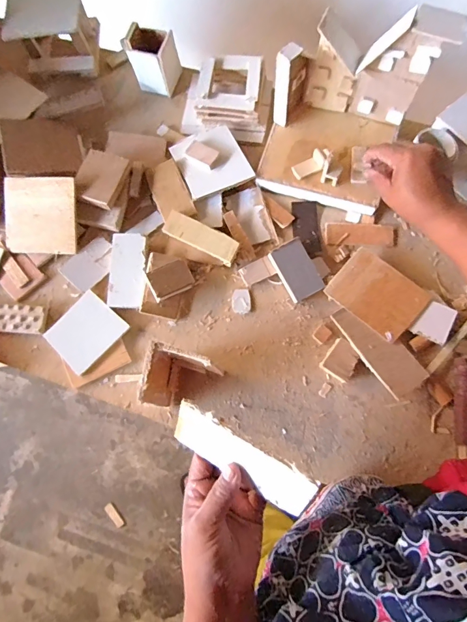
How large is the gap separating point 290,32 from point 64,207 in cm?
71.6

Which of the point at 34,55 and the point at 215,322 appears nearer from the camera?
the point at 215,322

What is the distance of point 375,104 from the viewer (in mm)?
527

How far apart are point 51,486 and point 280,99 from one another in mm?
1303

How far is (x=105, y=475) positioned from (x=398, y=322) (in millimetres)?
1099

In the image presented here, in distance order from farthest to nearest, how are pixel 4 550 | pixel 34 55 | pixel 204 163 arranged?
pixel 4 550, pixel 34 55, pixel 204 163

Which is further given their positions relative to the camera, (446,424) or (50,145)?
(50,145)

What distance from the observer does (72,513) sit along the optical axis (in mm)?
1202

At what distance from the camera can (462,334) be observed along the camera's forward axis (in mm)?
481

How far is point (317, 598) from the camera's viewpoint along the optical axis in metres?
0.297

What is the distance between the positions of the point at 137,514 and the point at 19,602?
424 mm

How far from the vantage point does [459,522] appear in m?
0.260

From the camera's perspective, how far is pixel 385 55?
0.453 m

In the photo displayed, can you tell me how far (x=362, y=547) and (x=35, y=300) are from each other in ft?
1.578

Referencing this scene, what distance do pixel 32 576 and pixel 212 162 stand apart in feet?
4.399

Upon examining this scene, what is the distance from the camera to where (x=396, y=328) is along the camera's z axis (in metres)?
0.480

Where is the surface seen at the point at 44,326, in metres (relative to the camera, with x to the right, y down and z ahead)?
(-0.251, 0.020, 0.503)

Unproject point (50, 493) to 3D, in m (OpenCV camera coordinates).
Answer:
(-0.597, 0.597, 1.234)

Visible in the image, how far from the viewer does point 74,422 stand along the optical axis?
1287 millimetres

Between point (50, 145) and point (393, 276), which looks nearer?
point (393, 276)

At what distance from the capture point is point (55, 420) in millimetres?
1265

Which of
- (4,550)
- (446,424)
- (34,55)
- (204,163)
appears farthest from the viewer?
(4,550)

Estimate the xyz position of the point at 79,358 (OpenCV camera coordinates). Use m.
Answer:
(-0.200, 0.061, 0.490)
